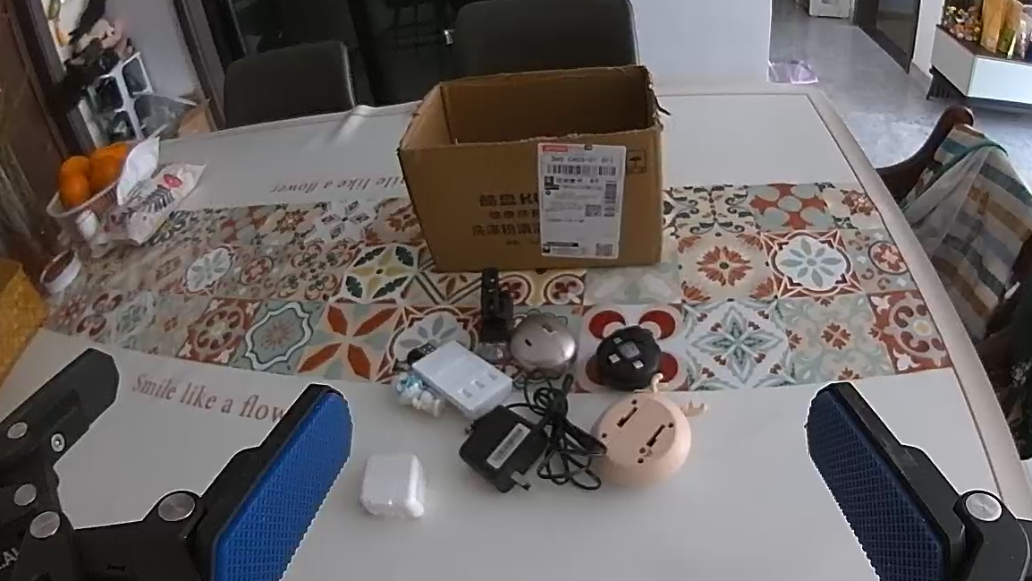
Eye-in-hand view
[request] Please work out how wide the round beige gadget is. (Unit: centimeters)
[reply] ~6.1 cm
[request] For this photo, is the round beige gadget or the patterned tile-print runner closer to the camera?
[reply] the round beige gadget
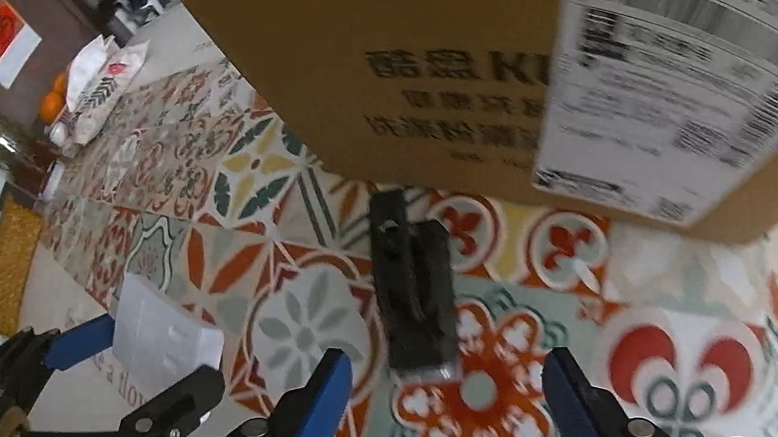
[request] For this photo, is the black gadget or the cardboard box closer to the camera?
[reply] the cardboard box
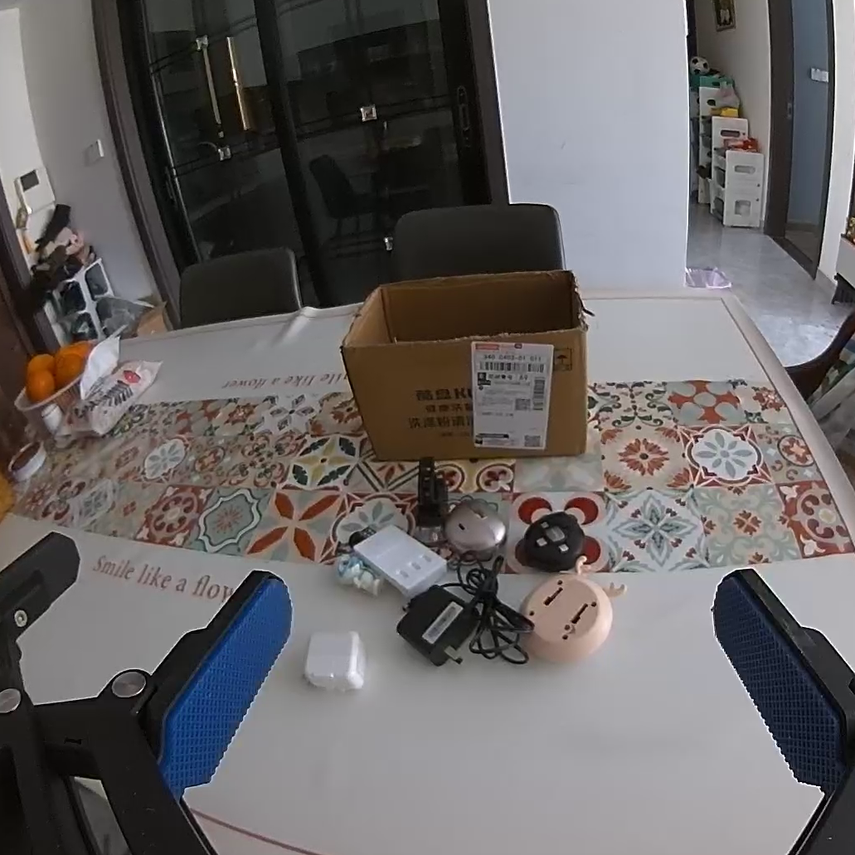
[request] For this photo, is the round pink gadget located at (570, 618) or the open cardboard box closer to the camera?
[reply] the round pink gadget
